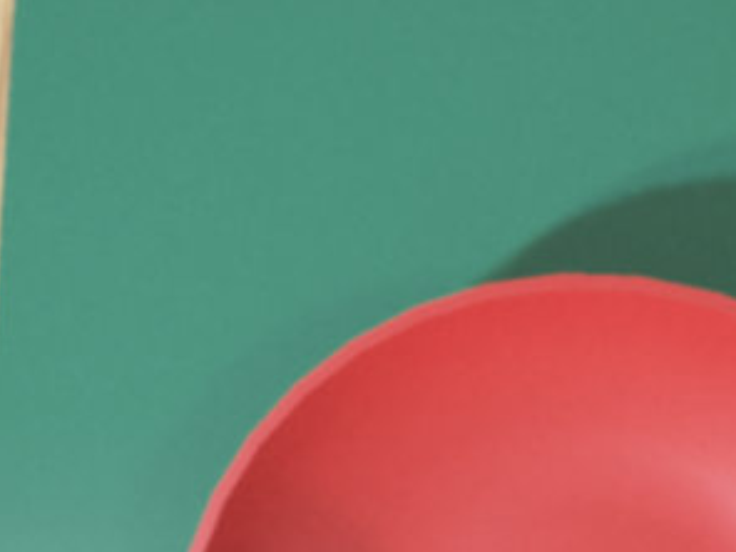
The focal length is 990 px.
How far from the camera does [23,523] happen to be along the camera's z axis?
272 mm

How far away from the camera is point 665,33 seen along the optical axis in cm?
24.1

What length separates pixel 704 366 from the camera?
20.9 cm

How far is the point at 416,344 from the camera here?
21.6cm

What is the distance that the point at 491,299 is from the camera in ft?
0.680

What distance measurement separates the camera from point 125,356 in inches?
10.57

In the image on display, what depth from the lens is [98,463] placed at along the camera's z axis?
0.878 feet
